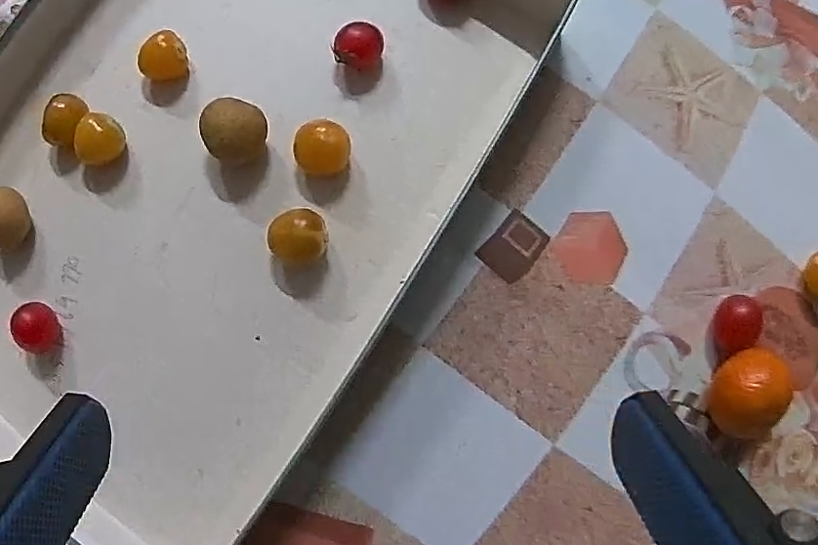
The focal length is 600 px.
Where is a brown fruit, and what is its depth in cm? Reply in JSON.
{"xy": [235, 128], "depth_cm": 22.0}
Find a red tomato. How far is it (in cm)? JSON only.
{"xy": [740, 317], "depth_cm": 20.3}
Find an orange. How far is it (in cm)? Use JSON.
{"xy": [751, 388], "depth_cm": 18.5}
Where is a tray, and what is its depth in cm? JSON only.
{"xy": [214, 361], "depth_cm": 22.5}
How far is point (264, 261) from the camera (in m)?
0.232
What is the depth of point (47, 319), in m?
0.217
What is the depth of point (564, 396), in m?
0.220
